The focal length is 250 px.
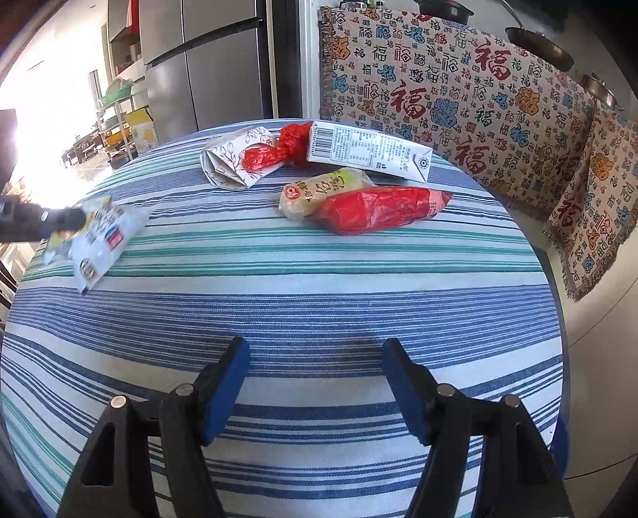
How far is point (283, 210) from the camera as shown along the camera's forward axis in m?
0.19

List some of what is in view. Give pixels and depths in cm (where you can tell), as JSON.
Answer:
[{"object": "steel fridge", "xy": [207, 72]}, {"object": "pale snack packet", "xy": [315, 191], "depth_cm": 18.2}, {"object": "red plastic bag", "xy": [279, 152], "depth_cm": 21.6}, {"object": "white carton", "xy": [371, 152], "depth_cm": 19.3}, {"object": "folded paper wrapper", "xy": [231, 163], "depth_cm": 20.4}, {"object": "red packet", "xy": [379, 209], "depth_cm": 16.6}]

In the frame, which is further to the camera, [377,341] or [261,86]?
[261,86]

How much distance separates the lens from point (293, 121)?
1.279ft

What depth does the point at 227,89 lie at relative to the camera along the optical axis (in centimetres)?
71.4

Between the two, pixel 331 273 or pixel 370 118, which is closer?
pixel 331 273

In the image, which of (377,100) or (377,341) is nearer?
(377,341)

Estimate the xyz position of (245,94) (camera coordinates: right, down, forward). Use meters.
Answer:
(-0.260, -0.681, 0.715)

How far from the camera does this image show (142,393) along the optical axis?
104mm

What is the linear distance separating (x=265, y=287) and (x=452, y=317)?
4.77 inches

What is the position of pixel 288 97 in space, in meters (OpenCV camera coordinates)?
(-0.089, -0.610, 0.678)

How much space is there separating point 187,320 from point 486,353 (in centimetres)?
18.7

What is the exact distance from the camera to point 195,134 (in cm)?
37.7

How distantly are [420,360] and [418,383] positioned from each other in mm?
49

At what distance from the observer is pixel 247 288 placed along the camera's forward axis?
0.15m

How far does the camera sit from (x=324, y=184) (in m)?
0.18

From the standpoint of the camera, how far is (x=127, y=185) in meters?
0.26

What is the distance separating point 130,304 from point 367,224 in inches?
7.12
